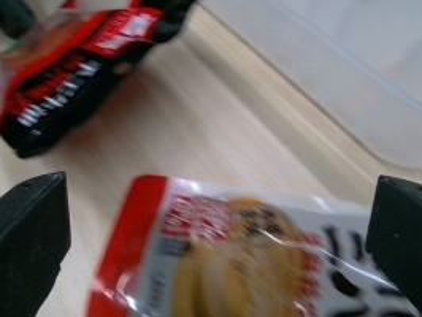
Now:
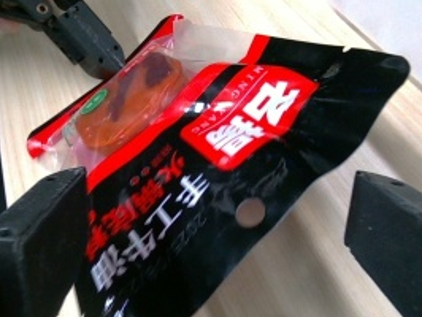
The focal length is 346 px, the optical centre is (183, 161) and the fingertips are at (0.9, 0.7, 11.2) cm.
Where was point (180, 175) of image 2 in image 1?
[82, 65]
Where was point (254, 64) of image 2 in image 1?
[128, 8]
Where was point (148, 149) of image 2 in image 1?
[58, 58]
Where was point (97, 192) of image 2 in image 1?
[21, 85]
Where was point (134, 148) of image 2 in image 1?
[48, 59]
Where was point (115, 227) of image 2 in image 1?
[34, 96]
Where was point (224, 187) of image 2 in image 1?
[111, 63]
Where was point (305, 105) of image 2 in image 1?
[158, 23]
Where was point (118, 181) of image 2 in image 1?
[36, 77]
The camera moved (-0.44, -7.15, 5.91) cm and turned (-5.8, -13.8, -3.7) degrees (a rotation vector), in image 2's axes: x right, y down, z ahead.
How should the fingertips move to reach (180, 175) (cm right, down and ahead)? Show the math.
Same point in image 1: (82, 65)
Lens distortion: small
Corrected for the turn = (82, 65) rotated by (5.8, 13.8, 3.7) degrees = (174, 27)
Shift in y = 27 - 175 = -148 px
Pixels from centre = 27 - 161 = -134 px
Depth = (focal length × move down - pixels from centre × move ahead) / shift = (346 × (-7.15) - (-134) × 5.91) / (-148) = (-2473.9 - (-791.94)) / (-148) = -1681.96 / (-148) = 11.4 cm
Right of the camera = (x - centre x) × depth / focal length = (180 - 183) × 11.4 / 346 = -0.1 cm
Down from the camera = (y - centre y) × depth / focal length = (175 - 161) × 11.4 / 346 = 0.5 cm
From the fingertips = (right, down, depth) - fingertips = (-0.1, 0.5, 11.4) - (0.9, 0.7, 11.2) = (-1.0, -0.2, 0.2) cm
Between the fingers? yes
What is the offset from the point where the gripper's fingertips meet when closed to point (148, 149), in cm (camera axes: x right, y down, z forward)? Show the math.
Same point in image 1: (58, 58)
Lens distortion: small
Corrected for the turn = (58, 58) rotated by (5.8, 13.8, 3.7) degrees = (151, 20)
Shift in y = 20 - 149 = -129 px
Pixels from centre = 20 - 161 = -141 px
Depth = (focal length × move down - pixels from centre × move ahead) / shift = (346 × (-7.15) - (-141) × 5.91) / (-129) = (-2473.9 - (-833.31)) / (-129) = -1640.59 / (-129) = 12.7 cm
Right of the camera = (x - centre x) × depth / focal length = (148 - 183) × 12.7 / 346 = -1.3 cm
Down from the camera = (y - centre y) × depth / focal length = (149 - 161) × 12.7 / 346 = -0.4 cm
From the fingertips = (right, down, depth) - fingertips = (-1.3, -0.4, 12.7) - (0.9, 0.7, 11.2) = (-2.2, -1.1, 1.5) cm
Between the fingers? no
